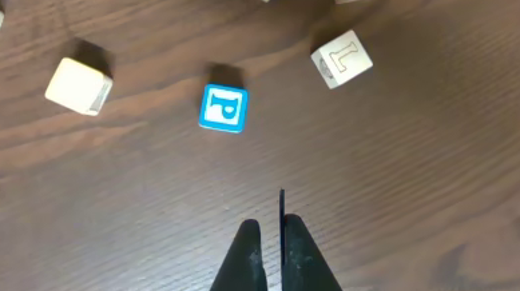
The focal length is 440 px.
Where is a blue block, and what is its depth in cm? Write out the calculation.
Pixel: (222, 107)
Opposite edges: (202, 105), (246, 112)
Size in the image = sqrt((246 - 202)^2 + (112 - 105)^2) = 45 px
Real size: about 3.1 cm
Depth = focal length * real size / size in the image = 440 * 3.1 / 45 = 30.3 cm
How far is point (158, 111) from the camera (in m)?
0.328
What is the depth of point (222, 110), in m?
0.301
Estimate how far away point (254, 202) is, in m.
0.328
